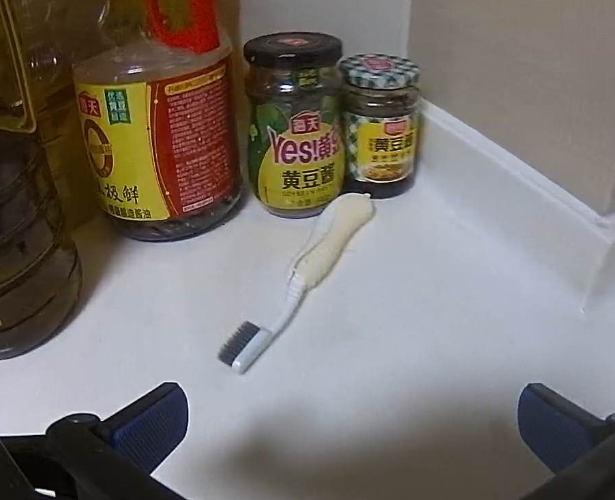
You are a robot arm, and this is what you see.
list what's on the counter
toothbrush, two sauce jars, soy sauce bottle, bottles of oil or dark liquid
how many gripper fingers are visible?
two
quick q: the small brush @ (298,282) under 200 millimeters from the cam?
No.
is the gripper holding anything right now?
No, there's nothing between its fingers.
